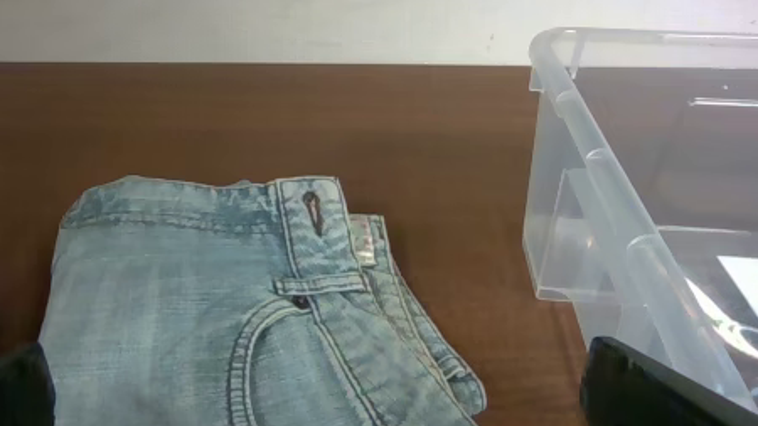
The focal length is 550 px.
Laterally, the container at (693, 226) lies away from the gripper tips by 25.0 centimeters right.
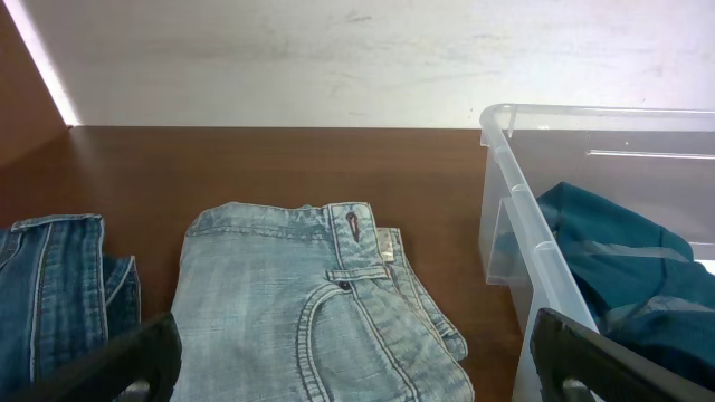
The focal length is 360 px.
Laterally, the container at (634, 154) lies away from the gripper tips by 24.5 centimeters right.
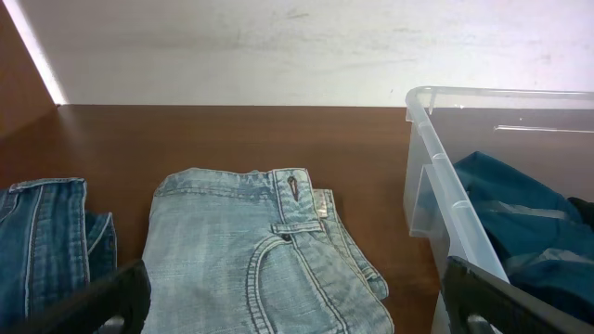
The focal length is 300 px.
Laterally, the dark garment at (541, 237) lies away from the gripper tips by 18.5 centimeters right.
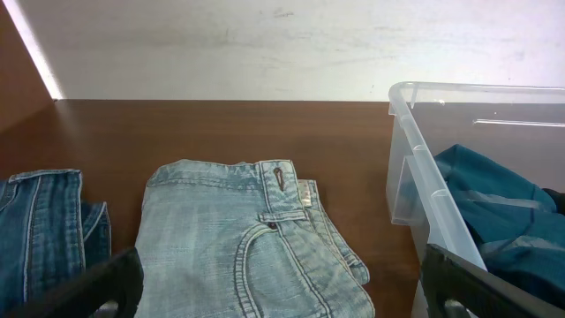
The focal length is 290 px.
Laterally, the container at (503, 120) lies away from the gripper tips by 24.7 centimeters right.
